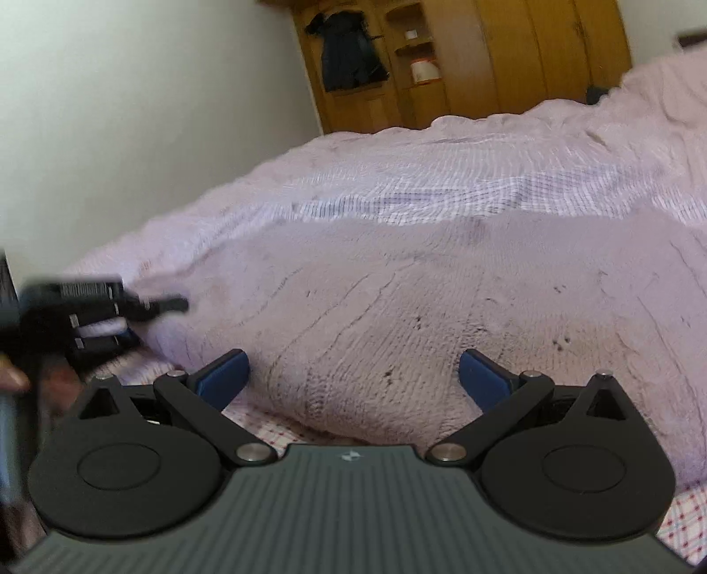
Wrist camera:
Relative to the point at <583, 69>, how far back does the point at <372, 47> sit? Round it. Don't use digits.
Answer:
Four feet.
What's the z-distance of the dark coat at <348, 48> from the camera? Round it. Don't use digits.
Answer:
Ten feet.
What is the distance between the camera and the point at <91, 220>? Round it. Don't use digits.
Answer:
Five feet.
